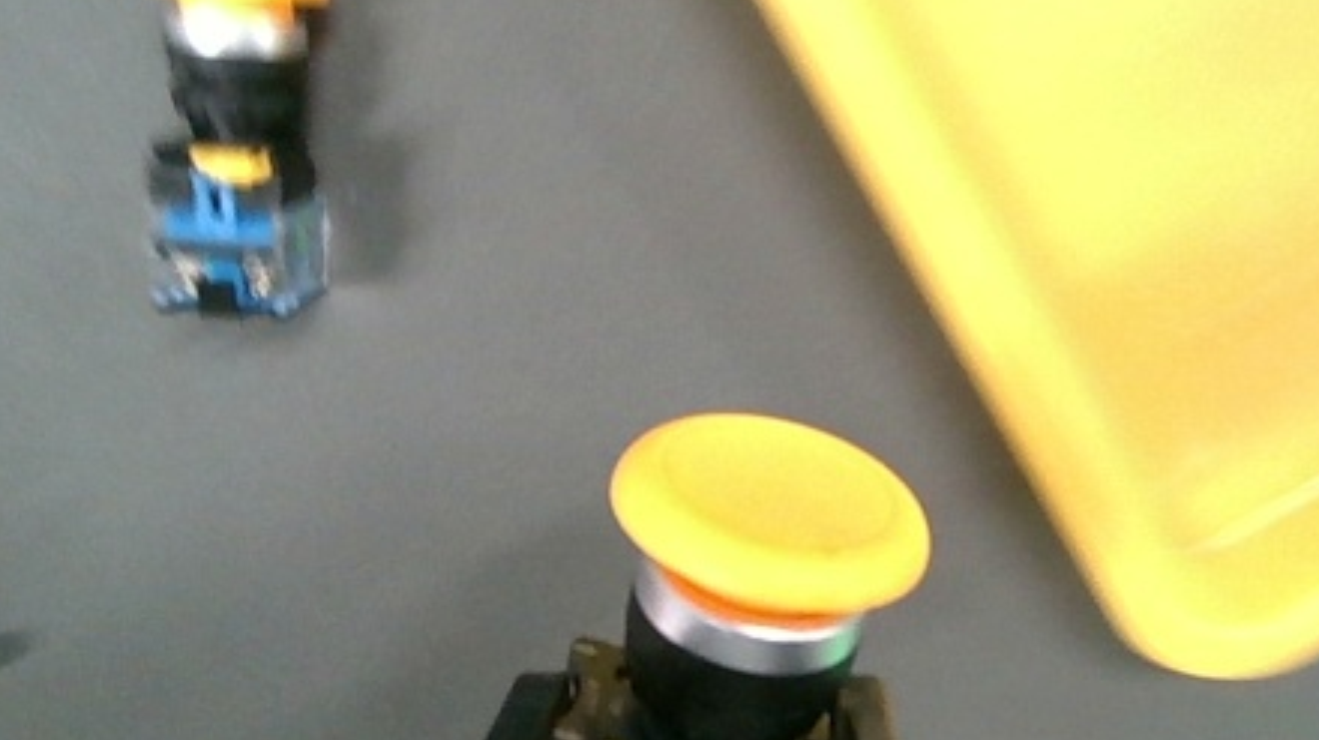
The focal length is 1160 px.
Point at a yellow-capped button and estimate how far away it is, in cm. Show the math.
Location: (777, 516)
Opposite edges: (612, 477), (926, 556)
Size in the image = √((926 − 612)² + (556 − 477)²) = 324 px
Actual size ≈ 3.9 cm
Distance = focal length × actual size / size in the image = 1160 × 3.9 / 324 = 14.0 cm
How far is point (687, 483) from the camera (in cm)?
14.2
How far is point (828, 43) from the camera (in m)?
0.253
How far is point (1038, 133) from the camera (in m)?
0.290
